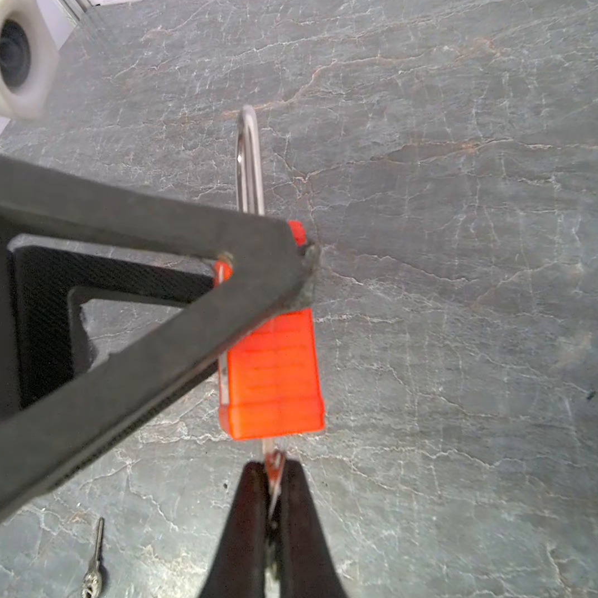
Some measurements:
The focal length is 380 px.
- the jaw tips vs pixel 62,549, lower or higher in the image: higher
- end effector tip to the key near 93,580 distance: 0.24 m
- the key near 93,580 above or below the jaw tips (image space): below
